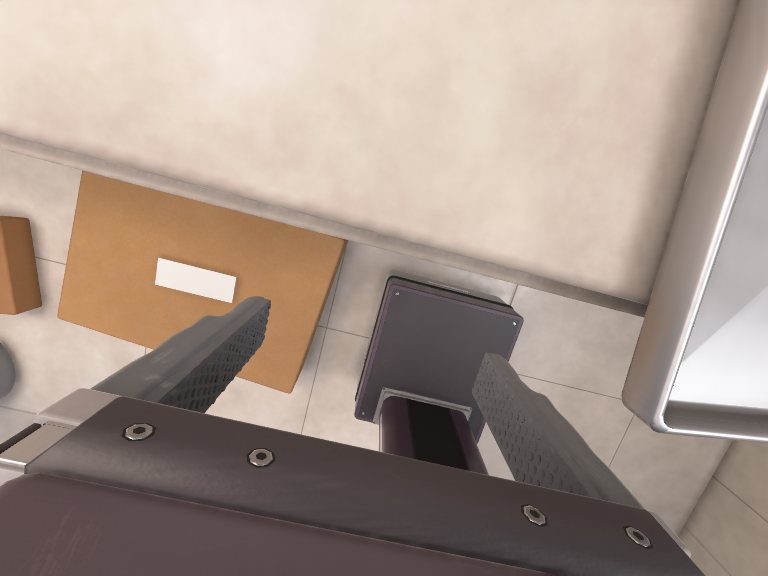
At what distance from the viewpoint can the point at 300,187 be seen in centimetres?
22.9

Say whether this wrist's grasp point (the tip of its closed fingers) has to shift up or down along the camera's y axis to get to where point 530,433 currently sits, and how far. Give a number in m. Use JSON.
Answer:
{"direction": "down", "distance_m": 0.021}

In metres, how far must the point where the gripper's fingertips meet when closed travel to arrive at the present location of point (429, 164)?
0.121

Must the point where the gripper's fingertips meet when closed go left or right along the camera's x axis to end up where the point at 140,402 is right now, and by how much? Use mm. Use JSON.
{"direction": "left", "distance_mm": 41}

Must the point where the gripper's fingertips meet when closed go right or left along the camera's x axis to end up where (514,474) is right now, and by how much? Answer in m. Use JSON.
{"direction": "right", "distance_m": 0.052}

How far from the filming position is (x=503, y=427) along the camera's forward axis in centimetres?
14.7

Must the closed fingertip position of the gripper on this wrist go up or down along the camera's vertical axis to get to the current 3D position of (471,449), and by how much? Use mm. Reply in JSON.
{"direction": "down", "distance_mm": 367}

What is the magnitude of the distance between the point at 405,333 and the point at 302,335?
0.311 meters

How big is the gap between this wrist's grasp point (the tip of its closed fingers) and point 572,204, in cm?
16.1

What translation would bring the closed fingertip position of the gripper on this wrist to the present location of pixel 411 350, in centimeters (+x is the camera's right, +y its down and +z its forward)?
(8.3, 14.7, 83.6)

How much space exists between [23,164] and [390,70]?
1466mm

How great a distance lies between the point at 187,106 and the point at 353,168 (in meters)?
0.106

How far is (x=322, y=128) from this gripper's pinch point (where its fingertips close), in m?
0.138

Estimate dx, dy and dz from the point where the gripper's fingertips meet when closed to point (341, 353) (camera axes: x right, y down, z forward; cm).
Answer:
(-14.7, 20.4, 109.8)

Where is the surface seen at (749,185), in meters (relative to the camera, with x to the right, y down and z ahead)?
(0.228, -0.064, 0.224)

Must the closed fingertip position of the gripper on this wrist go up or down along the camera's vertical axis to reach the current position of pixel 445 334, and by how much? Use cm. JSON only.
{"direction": "down", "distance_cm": 10.1}

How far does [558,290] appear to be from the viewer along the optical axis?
0.981 feet

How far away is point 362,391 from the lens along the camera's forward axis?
105.0 cm

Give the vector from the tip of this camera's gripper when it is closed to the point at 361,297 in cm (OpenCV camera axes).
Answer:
(-7.3, 0.2, 104.8)

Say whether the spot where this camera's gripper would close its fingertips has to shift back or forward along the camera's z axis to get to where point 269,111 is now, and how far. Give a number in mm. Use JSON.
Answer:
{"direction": "forward", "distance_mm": 35}
